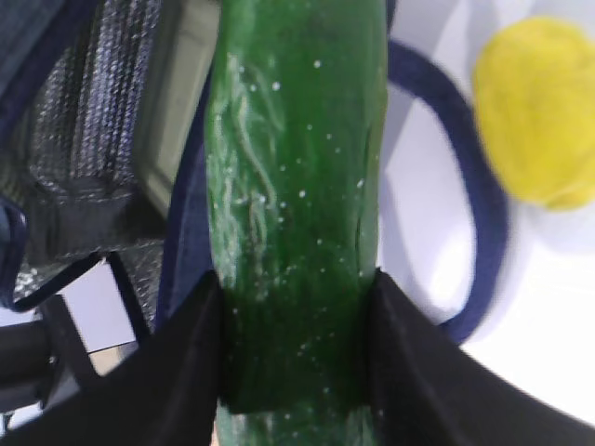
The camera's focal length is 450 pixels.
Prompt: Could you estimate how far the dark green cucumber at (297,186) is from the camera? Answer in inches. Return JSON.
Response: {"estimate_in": 3.6}

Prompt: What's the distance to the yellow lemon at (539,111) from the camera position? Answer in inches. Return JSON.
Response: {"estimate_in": 5.9}

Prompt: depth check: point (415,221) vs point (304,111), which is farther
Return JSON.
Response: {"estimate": "point (415,221)"}

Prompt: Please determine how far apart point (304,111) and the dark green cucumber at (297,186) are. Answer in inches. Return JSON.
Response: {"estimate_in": 0.6}

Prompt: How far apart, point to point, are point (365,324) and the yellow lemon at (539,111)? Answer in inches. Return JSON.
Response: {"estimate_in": 3.8}

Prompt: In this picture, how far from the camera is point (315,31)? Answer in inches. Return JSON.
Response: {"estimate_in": 3.4}

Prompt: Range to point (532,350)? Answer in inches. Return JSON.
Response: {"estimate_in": 7.7}

